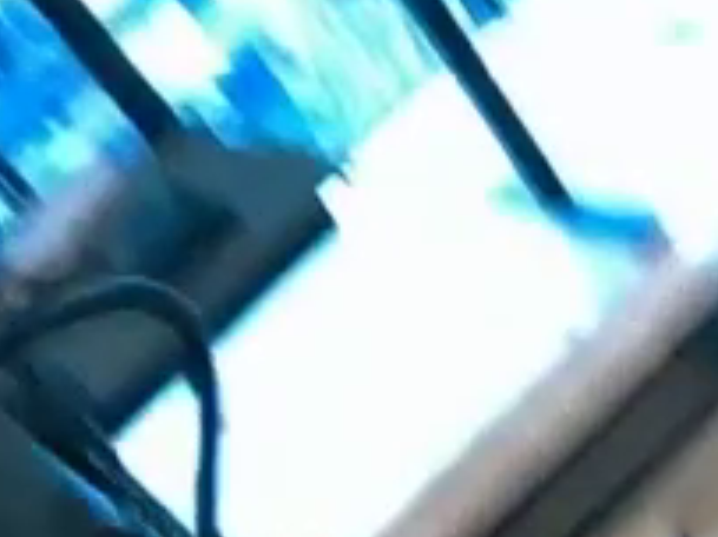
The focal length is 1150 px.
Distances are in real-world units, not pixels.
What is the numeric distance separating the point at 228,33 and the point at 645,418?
2.417m

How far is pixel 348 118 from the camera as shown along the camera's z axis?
3.048 metres

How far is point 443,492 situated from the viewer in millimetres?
790

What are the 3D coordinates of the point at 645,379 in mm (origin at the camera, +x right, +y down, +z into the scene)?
(183, 72, 731)

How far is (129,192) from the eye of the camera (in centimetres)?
126.3

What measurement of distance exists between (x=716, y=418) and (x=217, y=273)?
0.464 metres

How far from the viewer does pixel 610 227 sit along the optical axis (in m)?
2.699

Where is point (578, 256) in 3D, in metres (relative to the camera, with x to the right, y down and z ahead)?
(0.509, -0.023, 2.694)

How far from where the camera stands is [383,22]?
9.662ft

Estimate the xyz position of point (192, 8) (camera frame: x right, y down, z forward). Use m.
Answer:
(-0.415, -0.641, 2.941)

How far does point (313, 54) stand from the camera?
2.989m

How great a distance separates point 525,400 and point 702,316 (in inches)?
5.57

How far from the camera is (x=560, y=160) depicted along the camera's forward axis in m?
2.997

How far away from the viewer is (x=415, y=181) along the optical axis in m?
3.106

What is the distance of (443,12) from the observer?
279.2 cm
